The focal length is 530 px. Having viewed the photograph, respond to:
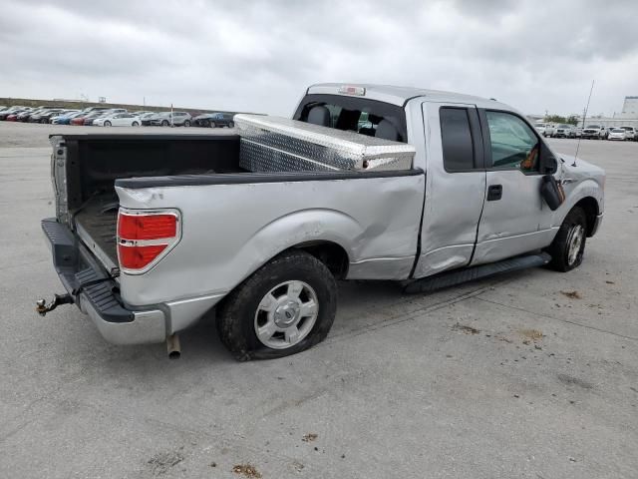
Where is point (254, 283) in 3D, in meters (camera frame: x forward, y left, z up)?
(3.18, 0.38, -0.26)

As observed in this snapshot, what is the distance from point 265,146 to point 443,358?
2327 mm

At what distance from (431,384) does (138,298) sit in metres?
1.80

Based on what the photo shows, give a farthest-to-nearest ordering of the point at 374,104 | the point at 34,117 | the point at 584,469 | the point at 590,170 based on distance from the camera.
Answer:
the point at 34,117 → the point at 590,170 → the point at 374,104 → the point at 584,469

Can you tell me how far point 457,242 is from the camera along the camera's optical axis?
14.3ft

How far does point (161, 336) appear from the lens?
295 centimetres

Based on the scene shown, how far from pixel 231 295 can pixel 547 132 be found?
57.3m

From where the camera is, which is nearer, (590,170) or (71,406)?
(71,406)

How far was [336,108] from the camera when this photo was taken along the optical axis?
489cm

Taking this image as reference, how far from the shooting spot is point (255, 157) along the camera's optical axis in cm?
484

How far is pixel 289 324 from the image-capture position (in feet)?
11.4

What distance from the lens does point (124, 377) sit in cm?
322

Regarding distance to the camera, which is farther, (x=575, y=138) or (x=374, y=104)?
(x=575, y=138)

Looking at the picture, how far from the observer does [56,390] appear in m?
3.05

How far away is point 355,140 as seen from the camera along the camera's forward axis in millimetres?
3881

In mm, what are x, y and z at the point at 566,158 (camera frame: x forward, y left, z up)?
(5840, -2712, 890)

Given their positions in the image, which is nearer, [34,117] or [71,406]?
[71,406]

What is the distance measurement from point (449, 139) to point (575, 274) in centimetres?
264

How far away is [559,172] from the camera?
16.7 feet

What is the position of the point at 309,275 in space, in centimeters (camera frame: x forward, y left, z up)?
(340, 6, -23)

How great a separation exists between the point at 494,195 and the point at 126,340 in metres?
3.10

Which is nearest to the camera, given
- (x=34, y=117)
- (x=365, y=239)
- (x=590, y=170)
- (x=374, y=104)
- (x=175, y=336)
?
(x=175, y=336)

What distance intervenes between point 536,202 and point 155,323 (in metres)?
3.64
